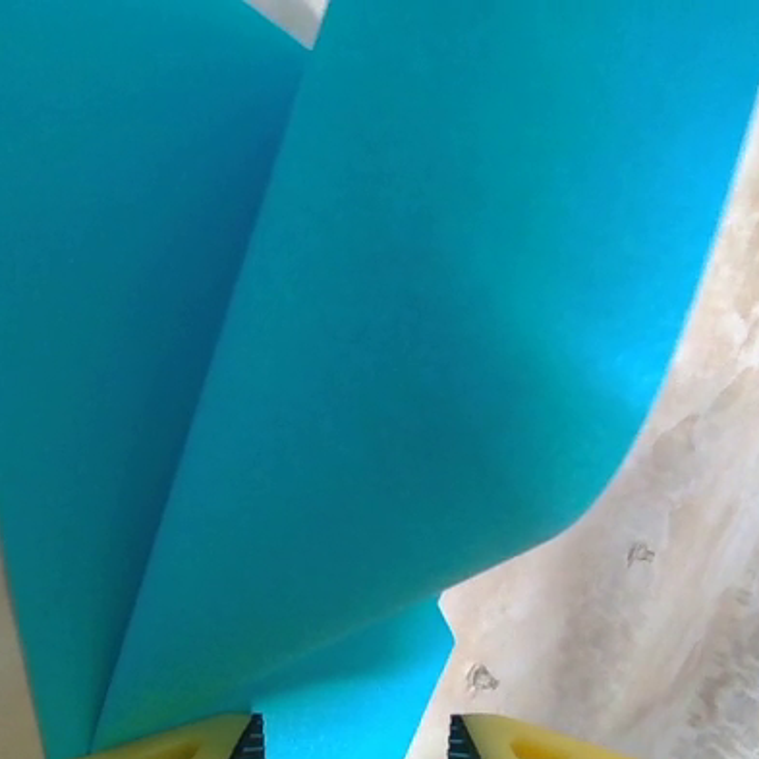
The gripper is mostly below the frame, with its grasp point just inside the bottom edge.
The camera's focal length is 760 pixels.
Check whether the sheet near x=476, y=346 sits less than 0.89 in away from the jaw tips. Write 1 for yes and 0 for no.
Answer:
0
